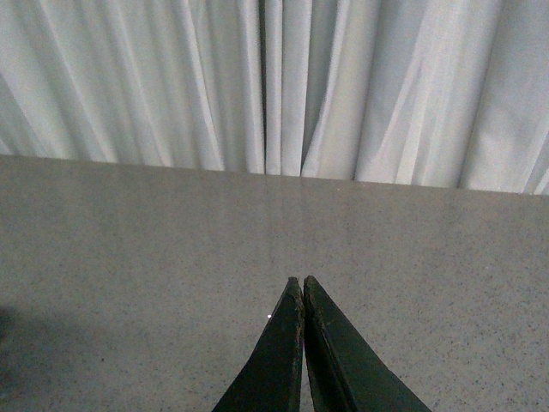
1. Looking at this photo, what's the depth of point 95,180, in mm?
668 mm.
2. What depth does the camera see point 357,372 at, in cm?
6.4 cm.
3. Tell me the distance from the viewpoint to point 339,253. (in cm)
46.4 cm.
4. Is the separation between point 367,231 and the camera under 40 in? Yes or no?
Yes.
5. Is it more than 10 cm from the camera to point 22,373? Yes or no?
Yes.
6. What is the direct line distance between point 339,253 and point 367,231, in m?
0.069 m.
